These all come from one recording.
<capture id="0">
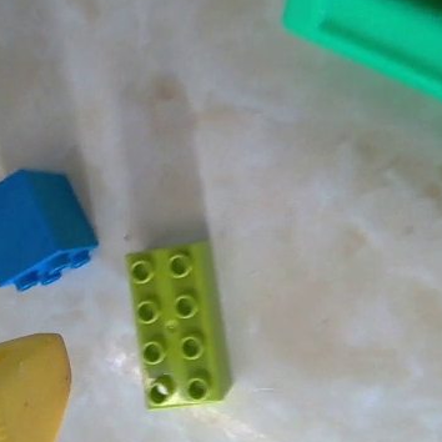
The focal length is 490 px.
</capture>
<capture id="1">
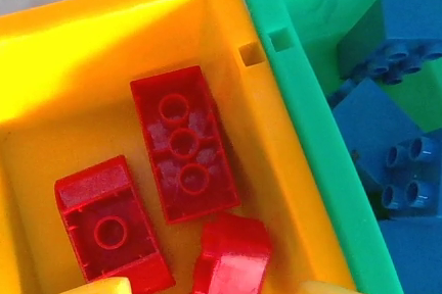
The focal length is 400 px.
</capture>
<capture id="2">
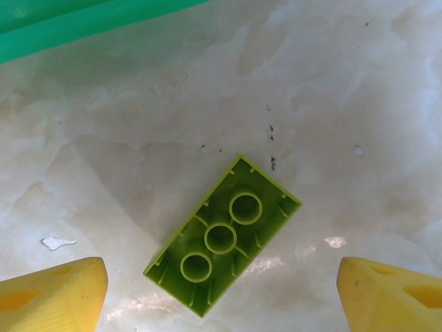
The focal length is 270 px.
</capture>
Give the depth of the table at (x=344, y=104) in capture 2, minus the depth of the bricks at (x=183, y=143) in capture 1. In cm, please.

-5.1

